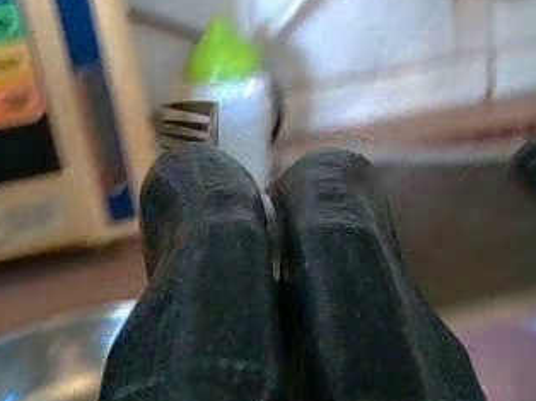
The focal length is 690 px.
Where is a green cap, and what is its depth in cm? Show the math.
Location: (222, 57)
Edge pixels: (195, 50), (262, 50)
Apparent size = 262 - 195 = 67 px
Actual size ≈ 4.3 cm
Distance = focal length × actual size / apparent size = 690 × 4.3 / 67 = 44.3 cm
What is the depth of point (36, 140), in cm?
34.7
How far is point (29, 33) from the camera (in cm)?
33.0
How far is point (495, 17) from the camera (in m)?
0.542
